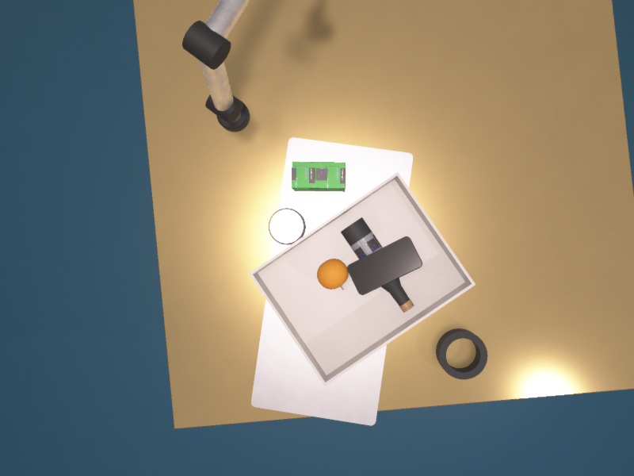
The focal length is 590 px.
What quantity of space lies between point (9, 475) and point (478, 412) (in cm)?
168.5

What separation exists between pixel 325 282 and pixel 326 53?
0.540m

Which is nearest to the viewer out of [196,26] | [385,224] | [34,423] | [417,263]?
[196,26]

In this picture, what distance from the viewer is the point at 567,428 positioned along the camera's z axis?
202.6cm

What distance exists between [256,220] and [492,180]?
0.558 meters

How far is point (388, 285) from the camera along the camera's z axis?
4.332ft

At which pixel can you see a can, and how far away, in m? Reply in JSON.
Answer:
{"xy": [287, 226], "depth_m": 1.353}

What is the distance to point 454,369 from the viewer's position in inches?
52.45

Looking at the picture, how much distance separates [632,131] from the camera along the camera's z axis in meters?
2.031

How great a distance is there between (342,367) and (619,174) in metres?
0.772

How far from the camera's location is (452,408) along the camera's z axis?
204.8 cm

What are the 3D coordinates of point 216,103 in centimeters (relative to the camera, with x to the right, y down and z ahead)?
(-20.8, -27.9, 122.4)

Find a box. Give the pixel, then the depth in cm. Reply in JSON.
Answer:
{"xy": [318, 176], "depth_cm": 130.8}

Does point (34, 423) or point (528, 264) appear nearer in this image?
point (528, 264)

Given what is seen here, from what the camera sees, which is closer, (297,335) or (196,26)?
(196,26)

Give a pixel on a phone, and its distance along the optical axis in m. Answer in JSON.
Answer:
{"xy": [384, 266], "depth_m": 1.303}

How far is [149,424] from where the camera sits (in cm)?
210.3

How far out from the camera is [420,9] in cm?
138.2

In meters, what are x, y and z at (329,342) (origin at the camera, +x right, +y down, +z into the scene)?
(0.029, 0.243, 1.376)

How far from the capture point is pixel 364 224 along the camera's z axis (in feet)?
4.355
